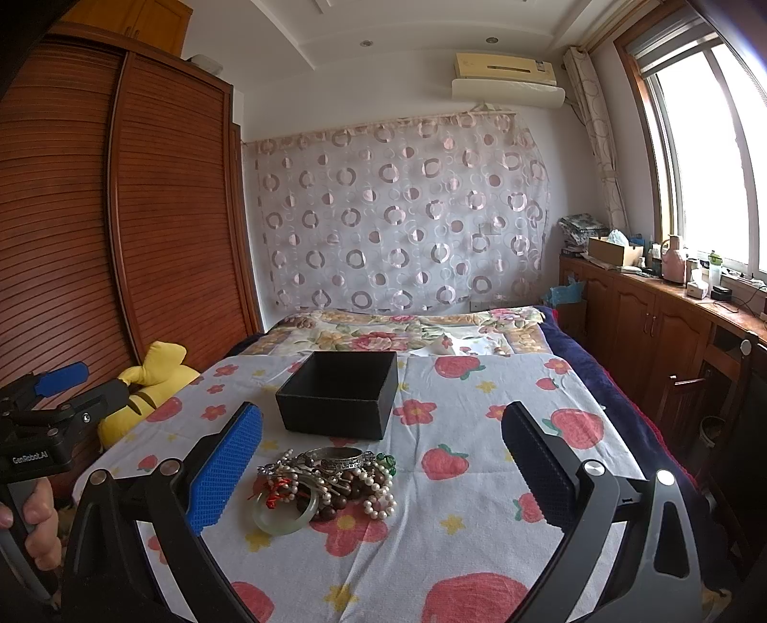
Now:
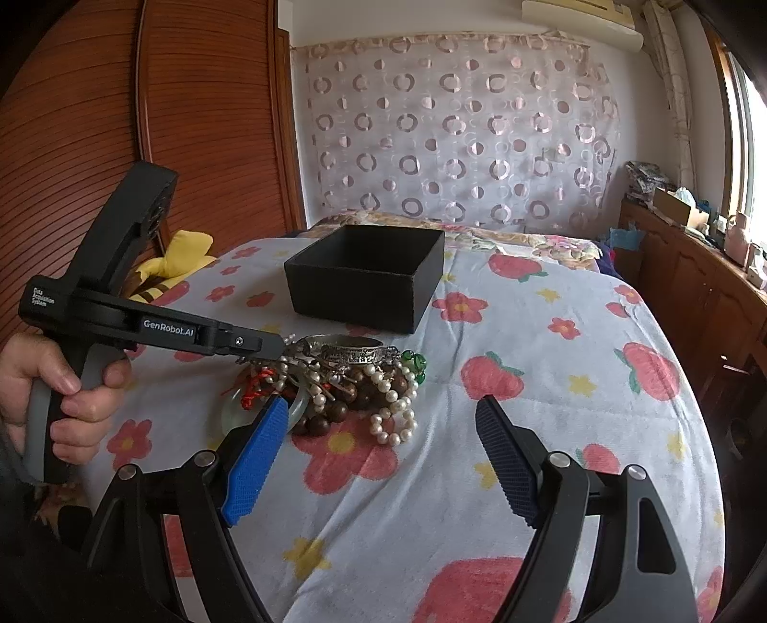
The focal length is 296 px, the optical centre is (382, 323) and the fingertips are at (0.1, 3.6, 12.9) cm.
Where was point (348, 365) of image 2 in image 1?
[342, 471]
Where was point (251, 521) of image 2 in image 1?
[295, 581]
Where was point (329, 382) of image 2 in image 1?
[330, 483]
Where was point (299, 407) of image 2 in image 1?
[314, 503]
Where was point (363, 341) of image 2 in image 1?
[347, 451]
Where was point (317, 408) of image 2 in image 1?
[325, 501]
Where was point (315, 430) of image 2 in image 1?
[326, 516]
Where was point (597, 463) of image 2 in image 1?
[531, 505]
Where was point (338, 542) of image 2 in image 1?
[360, 583]
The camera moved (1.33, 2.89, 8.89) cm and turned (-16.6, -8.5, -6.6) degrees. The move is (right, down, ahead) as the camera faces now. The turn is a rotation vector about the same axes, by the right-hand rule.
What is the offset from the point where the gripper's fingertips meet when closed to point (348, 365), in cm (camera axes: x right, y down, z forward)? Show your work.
Match in image 1: (342, 471)
Lens distortion: too large to triangulate
Depth by eye ≈ 18.9 cm
Right of the camera = (x - centre x) × depth / focal length = (348 - 382) × 18.9 / 296 = -2.2 cm
Down from the camera = (y - centre y) × depth / focal length = (365 - 323) × 18.9 / 296 = 2.7 cm
From the fingertips = (right, down, depth) - fingertips = (-2.2, 2.7, 18.9) - (0.1, 3.6, 12.9) = (-2.3, -0.9, 6.0) cm
Would closing now pinch that exact spot? no
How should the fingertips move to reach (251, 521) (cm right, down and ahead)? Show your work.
Match in image 1: (295, 581)
Lens distortion: too large to triangulate
Depth by eye ≈ 12.5 cm
Right of the camera ≈ -7.2 cm
Down from the camera ≈ 11.0 cm
From the fingertips = (right, down, depth) - fingertips = (-7.2, 11.0, 12.5) - (0.1, 3.6, 12.9) = (-7.3, 7.4, -0.4) cm
Would closing now pinch that exact spot? no
